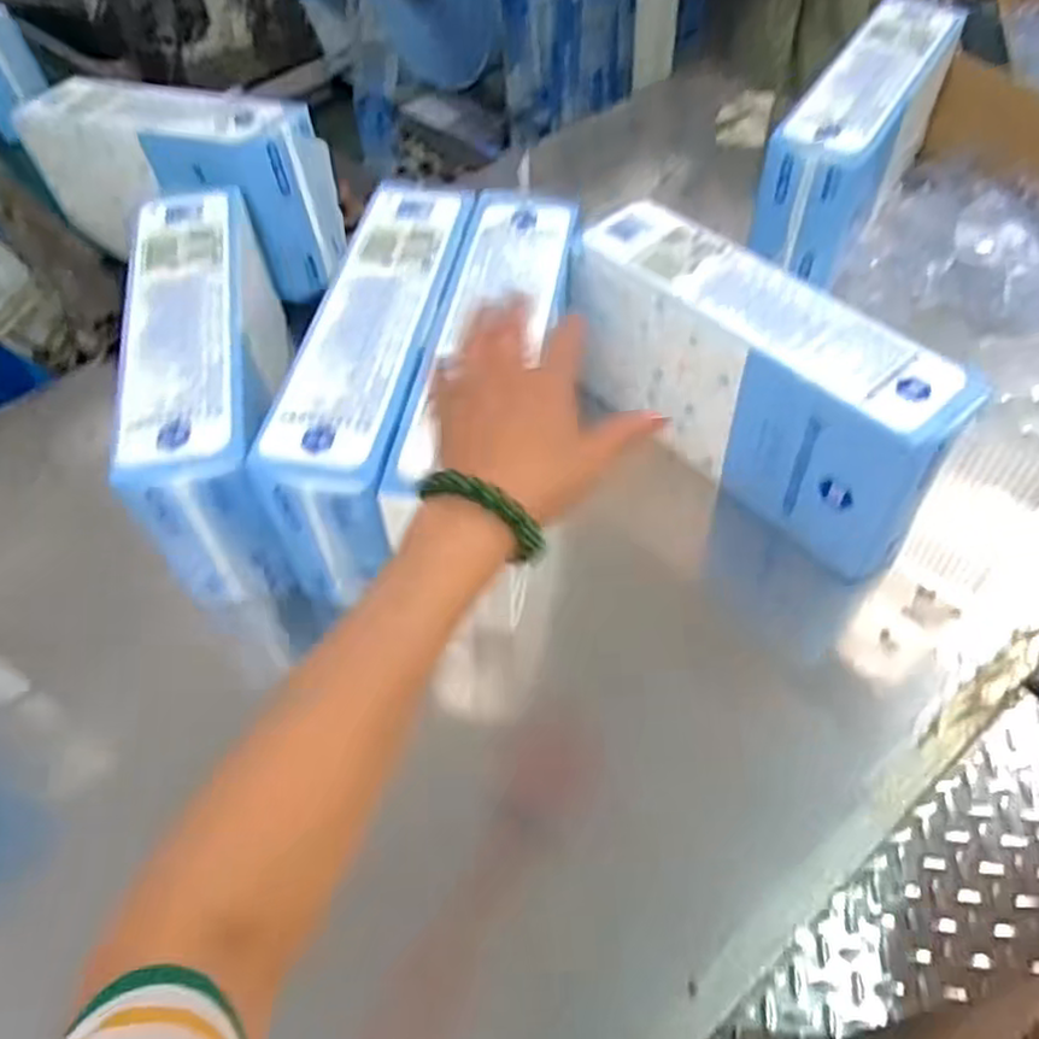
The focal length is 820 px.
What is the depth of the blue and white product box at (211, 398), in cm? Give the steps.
Edge pixels: (203, 191), (203, 602)
Actual size ≈ 33.6 cm
Size in the image = 602 - 191 = 411 px
Depth = focal length × actual size / size in the image = 820 × 33.6 / 411 = 67.0 cm
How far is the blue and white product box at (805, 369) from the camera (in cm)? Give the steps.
Edge pixels: (571, 275), (929, 486)
Actual size ≈ 33.3 cm
Size in the image = √((929 - 571)² + (486 - 275)²) = 416 px
Depth = focal length × actual size / size in the image = 820 × 33.3 / 416 = 65.6 cm
